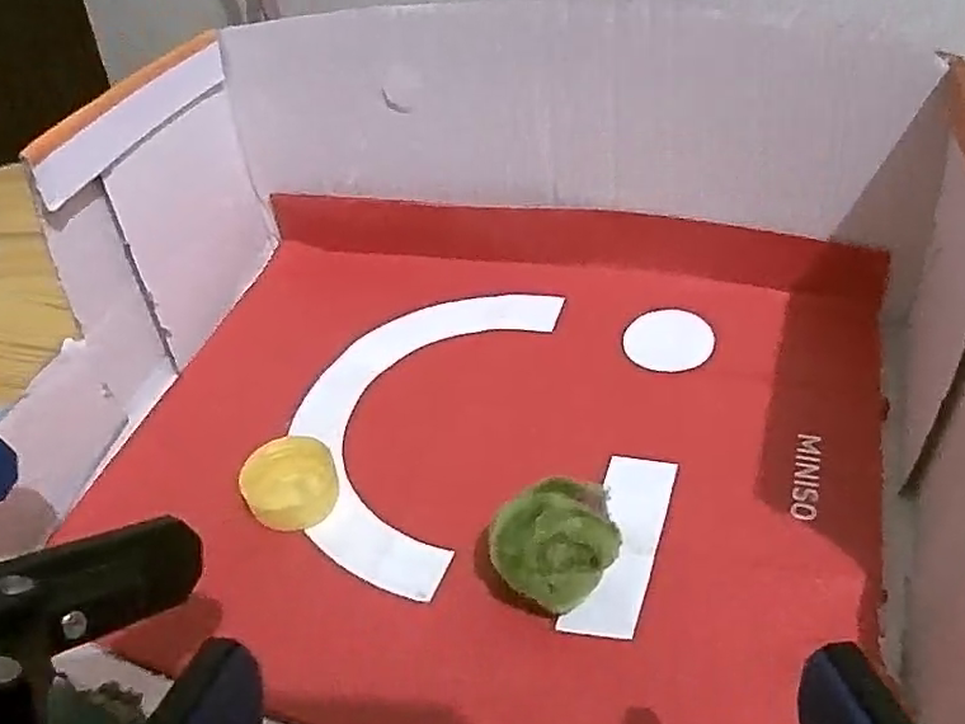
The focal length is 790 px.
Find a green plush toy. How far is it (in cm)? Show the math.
Pixel: (556, 539)
Opposite edges: (506, 503), (604, 572)
Size in pixels = √((604 − 506)² + (572 − 503)²) = 120 px
True size ≈ 3.1 cm
Distance = focal length × true size / size in pixels = 790 × 3.1 / 120 = 20.4 cm
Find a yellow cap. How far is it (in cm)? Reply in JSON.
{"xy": [288, 482], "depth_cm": 22.9}
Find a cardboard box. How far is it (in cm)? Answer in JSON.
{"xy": [310, 201], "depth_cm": 31.5}
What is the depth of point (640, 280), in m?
0.295
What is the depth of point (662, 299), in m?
0.288
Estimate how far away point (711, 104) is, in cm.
24.3
